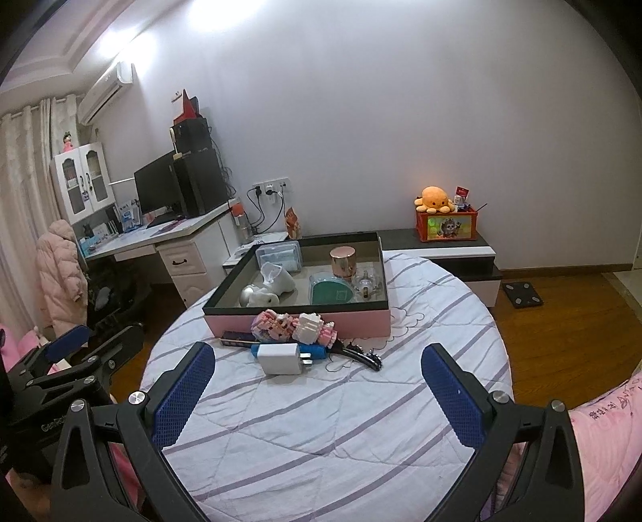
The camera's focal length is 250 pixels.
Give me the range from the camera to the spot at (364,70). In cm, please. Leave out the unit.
99.0
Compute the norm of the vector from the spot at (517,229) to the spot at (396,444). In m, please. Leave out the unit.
1.694
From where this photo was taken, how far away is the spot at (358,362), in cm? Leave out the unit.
29.3
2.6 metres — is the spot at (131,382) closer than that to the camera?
Yes.
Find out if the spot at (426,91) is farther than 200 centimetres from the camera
No.
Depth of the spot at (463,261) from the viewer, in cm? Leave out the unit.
106.5
